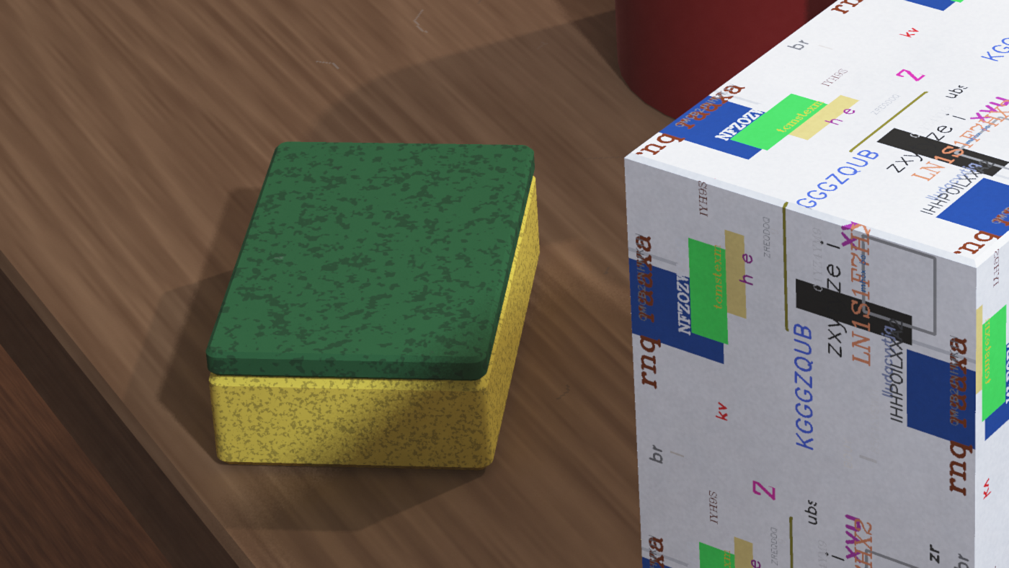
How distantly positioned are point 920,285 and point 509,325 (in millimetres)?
285

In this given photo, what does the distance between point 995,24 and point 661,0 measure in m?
0.317

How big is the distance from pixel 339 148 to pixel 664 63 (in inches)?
3.84

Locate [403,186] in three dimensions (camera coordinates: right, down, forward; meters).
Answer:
(-0.023, -0.022, 0.934)

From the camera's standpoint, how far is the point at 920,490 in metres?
0.650

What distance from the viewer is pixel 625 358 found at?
922mm

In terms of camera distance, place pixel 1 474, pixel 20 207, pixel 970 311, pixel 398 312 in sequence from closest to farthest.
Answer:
pixel 970 311, pixel 398 312, pixel 20 207, pixel 1 474

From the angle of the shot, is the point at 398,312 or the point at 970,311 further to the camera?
the point at 398,312

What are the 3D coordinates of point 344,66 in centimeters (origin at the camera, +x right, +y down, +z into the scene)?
(-4.0, -5.5, 104.7)

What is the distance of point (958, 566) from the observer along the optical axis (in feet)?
2.141

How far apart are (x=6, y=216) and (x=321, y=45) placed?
10.7 cm

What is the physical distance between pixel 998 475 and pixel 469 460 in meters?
0.251

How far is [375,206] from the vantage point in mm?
927

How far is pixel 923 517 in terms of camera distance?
25.68 inches

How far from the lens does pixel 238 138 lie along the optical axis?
101.8cm

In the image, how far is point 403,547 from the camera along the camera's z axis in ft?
2.836

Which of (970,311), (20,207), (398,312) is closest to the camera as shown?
(970,311)

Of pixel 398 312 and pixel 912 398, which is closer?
pixel 912 398

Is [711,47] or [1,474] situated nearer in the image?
[711,47]

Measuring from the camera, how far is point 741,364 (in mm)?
661

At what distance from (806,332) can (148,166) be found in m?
0.384

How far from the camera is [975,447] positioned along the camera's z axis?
0.639 m

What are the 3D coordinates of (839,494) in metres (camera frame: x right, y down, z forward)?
(0.053, 0.033, 0.661)
